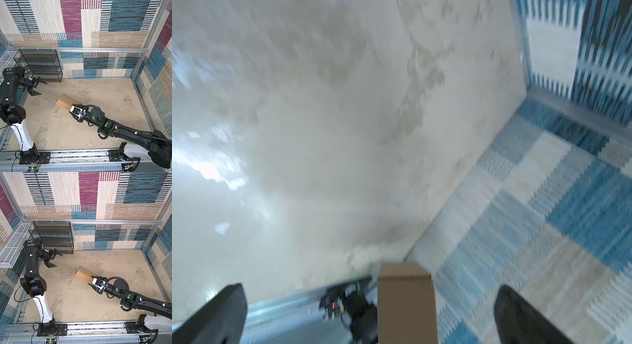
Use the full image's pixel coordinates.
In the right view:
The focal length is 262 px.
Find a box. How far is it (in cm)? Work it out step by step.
Position in the image: (406, 327)
Opposite edges: (378, 327), (436, 326)
Size in the image = √((436 − 378)² + (327 − 326)²) = 58 px
Actual size ≈ 5.0 cm
Depth = focal length × actual size ÷ size in the image = 262 × 5.0 ÷ 58 = 22.6 cm
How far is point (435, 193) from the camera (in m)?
0.799
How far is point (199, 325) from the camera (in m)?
0.073
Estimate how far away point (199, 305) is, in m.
0.403
